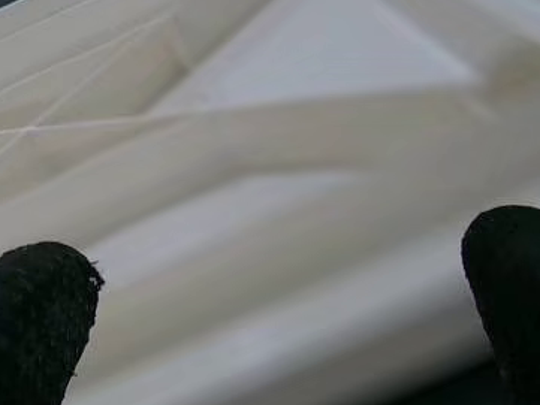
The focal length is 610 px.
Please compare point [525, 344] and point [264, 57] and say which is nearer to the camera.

point [525, 344]

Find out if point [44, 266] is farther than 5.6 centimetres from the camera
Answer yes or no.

yes

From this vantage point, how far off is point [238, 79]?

26.2 centimetres

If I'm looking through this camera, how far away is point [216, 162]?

21.1 centimetres

